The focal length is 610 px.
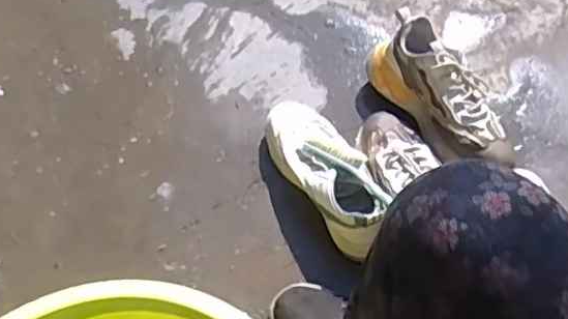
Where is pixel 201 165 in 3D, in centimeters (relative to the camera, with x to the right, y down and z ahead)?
(-12.4, 0.9, 91.4)

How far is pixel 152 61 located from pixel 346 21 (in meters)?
0.342

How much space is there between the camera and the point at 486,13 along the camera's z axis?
1080 millimetres

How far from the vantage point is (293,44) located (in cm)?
104.4

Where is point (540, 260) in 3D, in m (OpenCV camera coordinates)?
(0.148, 0.058, 0.349)

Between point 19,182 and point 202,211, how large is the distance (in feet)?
0.905

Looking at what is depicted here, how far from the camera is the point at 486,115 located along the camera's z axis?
34.11 inches

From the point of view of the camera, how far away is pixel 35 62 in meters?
1.019

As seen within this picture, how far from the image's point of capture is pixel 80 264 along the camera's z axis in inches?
32.44

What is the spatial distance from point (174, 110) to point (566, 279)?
0.717 meters

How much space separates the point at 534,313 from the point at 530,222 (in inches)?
2.04

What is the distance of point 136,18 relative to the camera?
1.081 meters

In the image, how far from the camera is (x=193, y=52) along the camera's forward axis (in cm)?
104.0

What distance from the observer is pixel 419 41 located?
2.956 ft

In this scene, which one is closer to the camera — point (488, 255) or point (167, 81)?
point (488, 255)

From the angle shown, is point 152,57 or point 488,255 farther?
point 152,57

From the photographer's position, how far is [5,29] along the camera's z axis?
41.87 inches

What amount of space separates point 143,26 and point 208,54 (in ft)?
0.443

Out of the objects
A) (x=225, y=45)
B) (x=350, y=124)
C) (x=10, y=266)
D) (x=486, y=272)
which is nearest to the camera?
(x=486, y=272)

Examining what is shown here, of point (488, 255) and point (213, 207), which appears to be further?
point (213, 207)

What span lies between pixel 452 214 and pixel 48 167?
0.712 metres

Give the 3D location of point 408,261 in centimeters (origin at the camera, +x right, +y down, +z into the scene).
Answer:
(7.9, 6.5, 38.4)

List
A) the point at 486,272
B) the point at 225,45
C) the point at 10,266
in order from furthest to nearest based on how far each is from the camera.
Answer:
the point at 225,45 → the point at 10,266 → the point at 486,272
